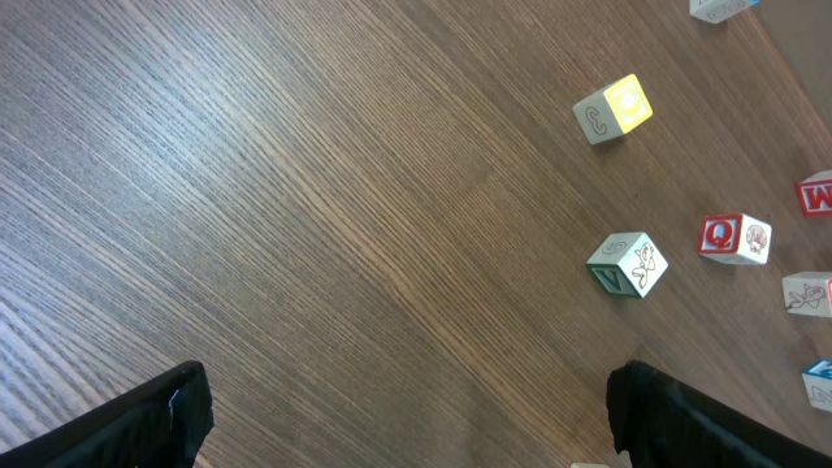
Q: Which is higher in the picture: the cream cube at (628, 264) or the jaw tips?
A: The cream cube at (628, 264) is higher in the picture.
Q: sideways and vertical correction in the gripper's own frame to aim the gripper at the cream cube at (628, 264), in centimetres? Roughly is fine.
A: You'd move 13 cm right and 6 cm down.
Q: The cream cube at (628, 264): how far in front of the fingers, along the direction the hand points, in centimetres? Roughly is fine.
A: 15 cm from the fingertips.
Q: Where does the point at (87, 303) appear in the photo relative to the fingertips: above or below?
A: In the photo, the point at (87, 303) is above the fingertips.
